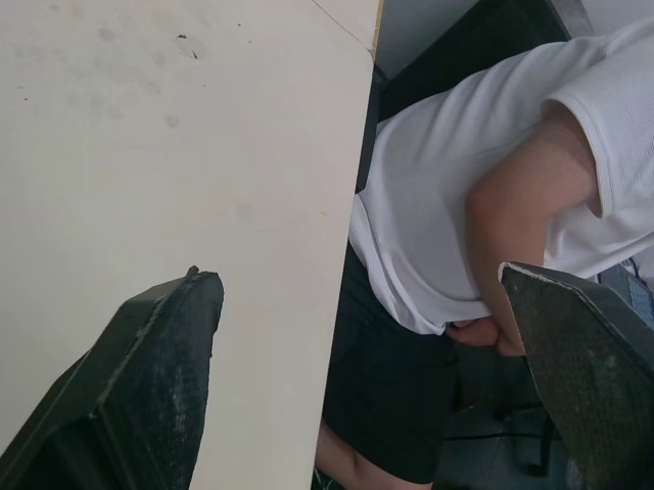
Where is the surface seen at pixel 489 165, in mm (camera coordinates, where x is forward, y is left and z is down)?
(496, -204, -101)

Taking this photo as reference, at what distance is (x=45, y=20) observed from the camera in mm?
181

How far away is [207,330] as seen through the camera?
9.4 cm

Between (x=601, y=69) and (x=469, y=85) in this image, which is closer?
(x=601, y=69)

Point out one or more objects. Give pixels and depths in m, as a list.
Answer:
- white shirt (460, 185): 0.520 m

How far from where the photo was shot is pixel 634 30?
456mm

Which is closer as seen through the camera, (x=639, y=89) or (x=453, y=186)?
(x=639, y=89)

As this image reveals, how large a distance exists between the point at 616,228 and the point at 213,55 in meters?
0.474

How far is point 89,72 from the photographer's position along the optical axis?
0.614 ft

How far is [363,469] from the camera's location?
66.5 cm

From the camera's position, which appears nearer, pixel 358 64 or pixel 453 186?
pixel 358 64

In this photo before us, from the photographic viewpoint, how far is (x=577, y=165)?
418 millimetres

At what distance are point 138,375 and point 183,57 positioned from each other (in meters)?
0.215

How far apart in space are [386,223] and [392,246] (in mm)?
37

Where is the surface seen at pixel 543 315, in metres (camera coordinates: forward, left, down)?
(0.084, -0.046, 0.015)

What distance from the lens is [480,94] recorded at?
20.68 inches

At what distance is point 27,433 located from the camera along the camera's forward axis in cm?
5.7

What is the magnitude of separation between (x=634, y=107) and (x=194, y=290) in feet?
1.589
